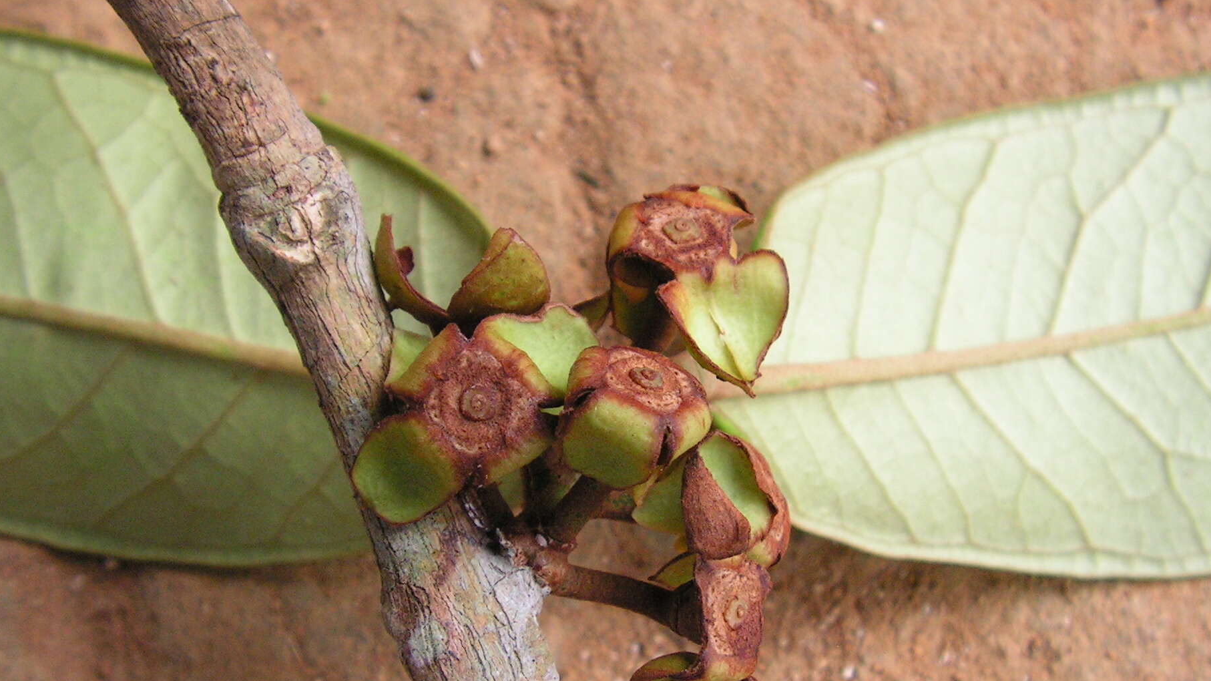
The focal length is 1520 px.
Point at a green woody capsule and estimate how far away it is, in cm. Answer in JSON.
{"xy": [453, 424], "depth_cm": 8.4}
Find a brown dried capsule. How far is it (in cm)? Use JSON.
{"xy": [720, 642], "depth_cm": 8.8}
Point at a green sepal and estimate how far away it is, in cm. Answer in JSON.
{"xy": [730, 314], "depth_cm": 9.0}
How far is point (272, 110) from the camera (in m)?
0.089
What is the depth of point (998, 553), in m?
0.120
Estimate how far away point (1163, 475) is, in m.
0.122
